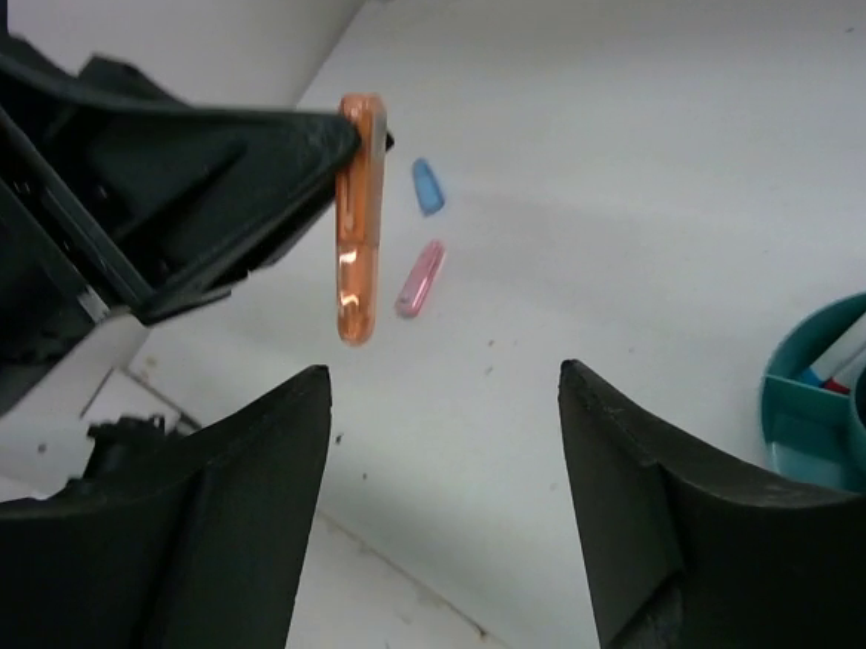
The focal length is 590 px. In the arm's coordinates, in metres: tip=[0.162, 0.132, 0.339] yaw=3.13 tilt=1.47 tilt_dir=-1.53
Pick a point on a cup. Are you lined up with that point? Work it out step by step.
Cup: at (797, 412)
Spot straight below the gripper: (686, 561)
Gap right in the picture ~ 0.088 m
Gap up in the picture ~ 0.068 m
Picture right, in the arm's axes = (cos(yaw), sin(yaw)) = (cos(3.13), sin(3.13)) = (-1.000, 0.012)
Picture up, in the arm's axes = (-sin(yaw), cos(yaw)) = (-0.012, -1.000)
Move = gap right * picture right + gap up * picture up = 0.088 * (-1.000, 0.012) + 0.068 * (-0.012, -1.000) = (-0.089, -0.067) m
Goal = tip + move = (0.162, 0.132) + (-0.089, -0.067) = (0.073, 0.065) m
Distance to move = sqrt((-0.089)**2 + (-0.067)**2) = 0.111 m
Lined up (within 0.02 m)? 0.111 >= 0.02, so no
